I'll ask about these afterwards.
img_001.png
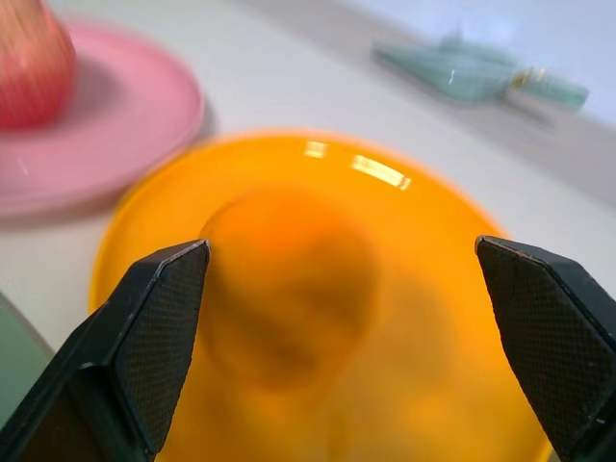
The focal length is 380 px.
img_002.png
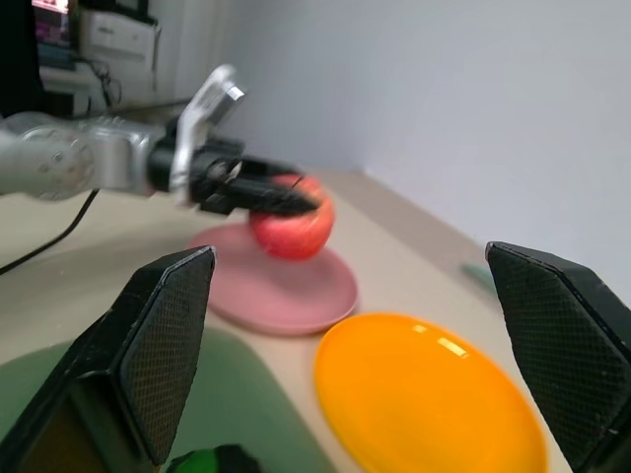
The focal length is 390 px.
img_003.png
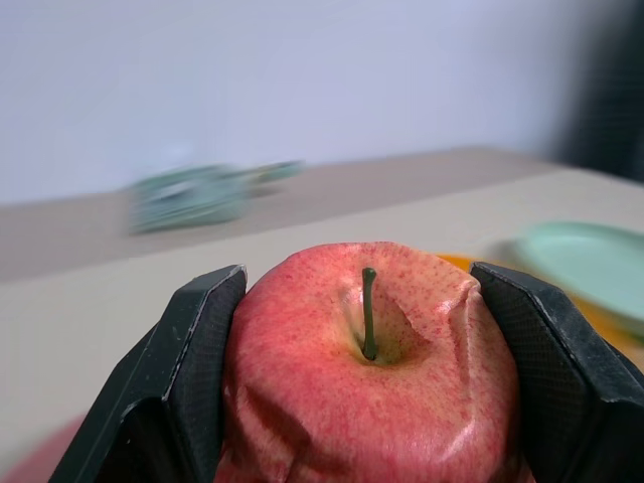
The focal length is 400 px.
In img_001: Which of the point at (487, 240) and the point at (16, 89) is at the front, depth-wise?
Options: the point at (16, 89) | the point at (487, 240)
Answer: the point at (487, 240)
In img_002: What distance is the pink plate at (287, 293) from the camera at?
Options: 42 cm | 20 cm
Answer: 42 cm
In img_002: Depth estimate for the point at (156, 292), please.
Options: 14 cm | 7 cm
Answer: 7 cm
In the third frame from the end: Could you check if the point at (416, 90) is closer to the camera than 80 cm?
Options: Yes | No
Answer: Yes
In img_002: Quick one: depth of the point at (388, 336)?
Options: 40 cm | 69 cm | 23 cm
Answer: 40 cm
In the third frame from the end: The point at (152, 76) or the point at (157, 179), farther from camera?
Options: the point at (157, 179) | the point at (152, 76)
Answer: the point at (152, 76)
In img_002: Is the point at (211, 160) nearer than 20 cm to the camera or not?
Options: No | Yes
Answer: No
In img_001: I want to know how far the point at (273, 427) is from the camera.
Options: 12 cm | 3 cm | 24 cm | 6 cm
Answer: 12 cm
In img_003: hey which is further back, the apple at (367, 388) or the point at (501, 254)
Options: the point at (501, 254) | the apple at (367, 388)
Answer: the point at (501, 254)
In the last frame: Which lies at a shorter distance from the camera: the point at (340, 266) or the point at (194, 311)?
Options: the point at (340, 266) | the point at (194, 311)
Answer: the point at (194, 311)
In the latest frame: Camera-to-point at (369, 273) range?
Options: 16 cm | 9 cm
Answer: 9 cm
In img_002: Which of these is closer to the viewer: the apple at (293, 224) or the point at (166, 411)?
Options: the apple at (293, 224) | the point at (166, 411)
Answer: the point at (166, 411)
